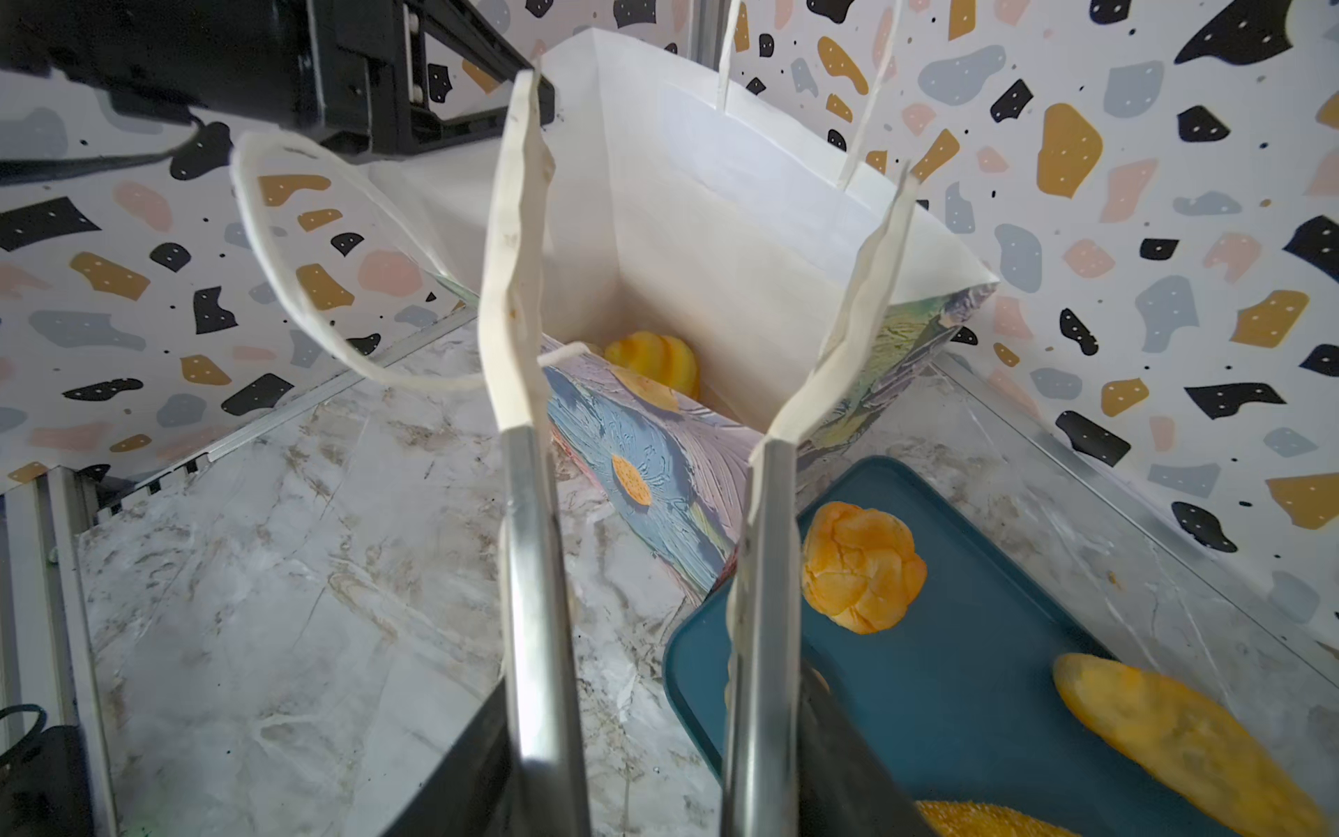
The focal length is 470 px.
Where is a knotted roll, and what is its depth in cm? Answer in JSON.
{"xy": [862, 566], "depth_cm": 33.1}
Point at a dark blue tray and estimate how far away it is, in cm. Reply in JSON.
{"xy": [978, 689], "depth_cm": 33.3}
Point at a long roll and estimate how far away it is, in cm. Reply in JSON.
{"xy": [1188, 740], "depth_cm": 28.9}
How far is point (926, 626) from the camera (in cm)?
35.4
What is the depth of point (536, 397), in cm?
8.5
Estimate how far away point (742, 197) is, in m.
0.233
